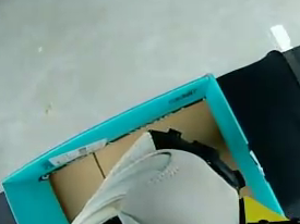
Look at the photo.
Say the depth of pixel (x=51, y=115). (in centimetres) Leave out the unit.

141.2

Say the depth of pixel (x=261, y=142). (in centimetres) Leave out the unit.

40.4

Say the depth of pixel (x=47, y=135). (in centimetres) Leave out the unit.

140.3

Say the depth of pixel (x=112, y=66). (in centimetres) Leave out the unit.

136.6

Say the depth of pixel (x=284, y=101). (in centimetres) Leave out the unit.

40.7

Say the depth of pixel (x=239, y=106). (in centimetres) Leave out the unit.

42.6

